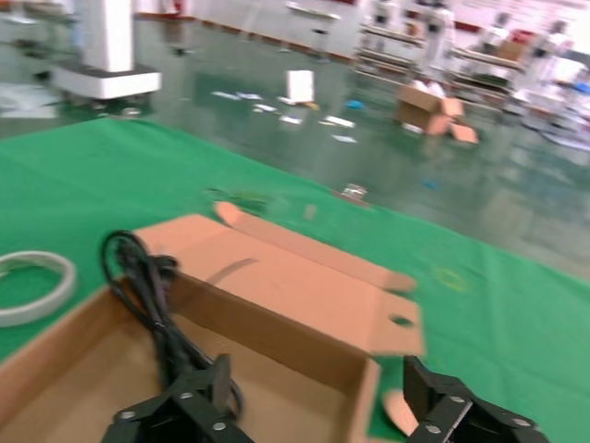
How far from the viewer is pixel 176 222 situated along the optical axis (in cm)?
46.0

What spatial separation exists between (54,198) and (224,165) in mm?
291

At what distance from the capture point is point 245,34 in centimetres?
663.9

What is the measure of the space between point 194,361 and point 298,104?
4.01 metres

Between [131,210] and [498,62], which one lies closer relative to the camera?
[131,210]

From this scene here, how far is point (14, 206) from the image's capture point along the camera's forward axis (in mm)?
467

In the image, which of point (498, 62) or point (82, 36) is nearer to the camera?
point (82, 36)

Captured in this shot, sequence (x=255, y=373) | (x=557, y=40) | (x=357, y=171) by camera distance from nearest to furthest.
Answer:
(x=255, y=373), (x=357, y=171), (x=557, y=40)

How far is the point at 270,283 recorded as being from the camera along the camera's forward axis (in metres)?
0.40

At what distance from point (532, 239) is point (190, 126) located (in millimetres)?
2769

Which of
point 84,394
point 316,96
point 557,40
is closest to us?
point 84,394

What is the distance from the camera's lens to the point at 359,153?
329.8 cm

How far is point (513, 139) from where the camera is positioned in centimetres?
483.3

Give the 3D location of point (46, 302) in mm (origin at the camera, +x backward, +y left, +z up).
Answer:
(-335, 231, -75)

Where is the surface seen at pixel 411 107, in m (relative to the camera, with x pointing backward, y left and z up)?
(-3.818, -1.232, 1.208)

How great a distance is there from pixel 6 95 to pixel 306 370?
10.170 feet

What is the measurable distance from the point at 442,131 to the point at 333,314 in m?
4.12

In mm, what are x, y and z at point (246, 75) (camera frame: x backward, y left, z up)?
(-4635, 615, 1863)

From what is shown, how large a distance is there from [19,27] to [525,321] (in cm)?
530.0

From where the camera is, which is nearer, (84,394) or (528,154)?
(84,394)

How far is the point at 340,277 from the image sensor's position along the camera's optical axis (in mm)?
475

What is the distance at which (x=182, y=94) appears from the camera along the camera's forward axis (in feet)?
11.63

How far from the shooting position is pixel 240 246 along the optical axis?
0.47m
